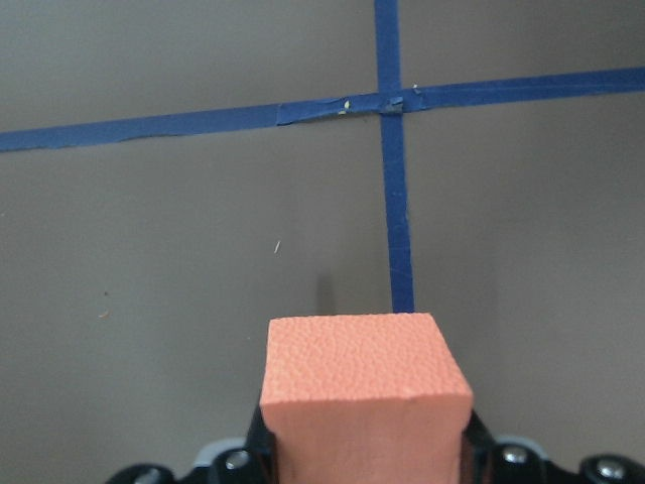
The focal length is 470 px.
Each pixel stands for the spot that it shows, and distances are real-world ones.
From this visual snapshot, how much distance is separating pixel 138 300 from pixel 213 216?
0.174ft

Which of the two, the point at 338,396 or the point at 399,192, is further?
the point at 399,192

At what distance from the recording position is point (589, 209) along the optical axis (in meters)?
0.202

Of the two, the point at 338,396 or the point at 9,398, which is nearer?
the point at 338,396

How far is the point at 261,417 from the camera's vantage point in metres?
0.131

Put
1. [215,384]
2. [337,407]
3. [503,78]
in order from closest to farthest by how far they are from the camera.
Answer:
1. [337,407]
2. [503,78]
3. [215,384]

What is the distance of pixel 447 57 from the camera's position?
0.198 meters

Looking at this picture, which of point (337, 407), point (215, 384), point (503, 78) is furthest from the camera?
point (215, 384)

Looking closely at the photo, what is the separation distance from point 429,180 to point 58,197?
167 mm

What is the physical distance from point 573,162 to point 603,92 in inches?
1.23

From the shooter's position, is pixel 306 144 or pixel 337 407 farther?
pixel 306 144

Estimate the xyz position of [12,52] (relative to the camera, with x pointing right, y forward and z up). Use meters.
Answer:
(-0.139, 0.208, 0.085)

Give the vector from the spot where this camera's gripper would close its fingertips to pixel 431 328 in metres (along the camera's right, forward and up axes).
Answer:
(0.025, 0.001, 0.029)

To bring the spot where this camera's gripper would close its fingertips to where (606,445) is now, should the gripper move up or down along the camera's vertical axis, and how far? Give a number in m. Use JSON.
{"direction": "down", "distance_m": 0.034}

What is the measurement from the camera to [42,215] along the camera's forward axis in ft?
0.703

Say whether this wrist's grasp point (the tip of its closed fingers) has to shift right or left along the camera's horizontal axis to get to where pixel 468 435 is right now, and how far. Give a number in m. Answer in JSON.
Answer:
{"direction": "right", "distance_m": 0.026}

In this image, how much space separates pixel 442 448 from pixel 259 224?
12.0 cm

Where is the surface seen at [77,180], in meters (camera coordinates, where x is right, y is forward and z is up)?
(-0.112, 0.212, 0.029)

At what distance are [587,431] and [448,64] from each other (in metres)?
0.175

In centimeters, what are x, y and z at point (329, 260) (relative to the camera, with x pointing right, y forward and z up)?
(0.2, 21.0, -0.8)

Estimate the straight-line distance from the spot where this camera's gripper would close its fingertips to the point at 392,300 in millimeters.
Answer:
62

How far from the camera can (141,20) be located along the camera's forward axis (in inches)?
8.00

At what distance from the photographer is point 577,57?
0.640 ft

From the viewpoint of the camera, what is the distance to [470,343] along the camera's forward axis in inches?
8.28

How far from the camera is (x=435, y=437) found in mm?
129

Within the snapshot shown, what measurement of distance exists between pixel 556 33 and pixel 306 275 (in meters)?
0.147

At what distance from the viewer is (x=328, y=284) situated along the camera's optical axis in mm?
211
